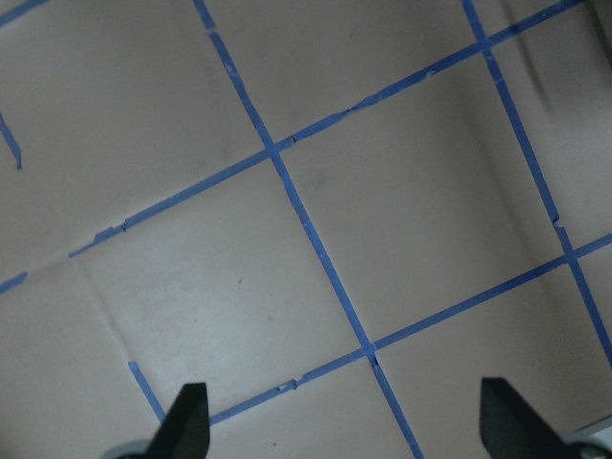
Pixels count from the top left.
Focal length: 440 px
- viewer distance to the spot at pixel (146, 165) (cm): 47.3
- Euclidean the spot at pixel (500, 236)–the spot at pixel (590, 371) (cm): 18.9
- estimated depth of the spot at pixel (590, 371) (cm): 49.3
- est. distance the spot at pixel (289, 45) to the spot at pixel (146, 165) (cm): 19.4
